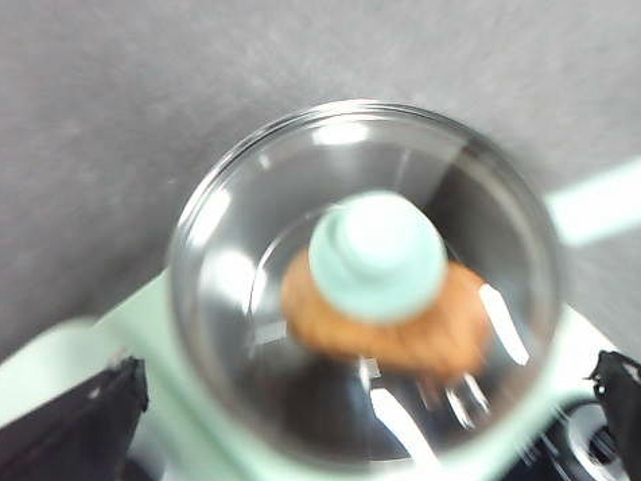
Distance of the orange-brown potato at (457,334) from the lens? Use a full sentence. From the lens, the orange-brown potato at (457,334) is about 237 mm away.
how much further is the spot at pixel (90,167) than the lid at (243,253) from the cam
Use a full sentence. How much farther the spot at pixel (90,167) is than the lid at (243,253) from the camera: 158 mm.
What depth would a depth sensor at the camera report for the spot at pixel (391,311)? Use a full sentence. The camera is separated from the spot at pixel (391,311) by 219 mm.
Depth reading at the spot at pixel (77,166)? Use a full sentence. The estimated depth of the spot at pixel (77,166) from the camera is 422 mm.
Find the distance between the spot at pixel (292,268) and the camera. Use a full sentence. The spot at pixel (292,268) has a depth from the camera of 258 mm.
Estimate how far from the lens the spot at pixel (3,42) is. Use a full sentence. The distance between the lens and the spot at pixel (3,42) is 458 mm.
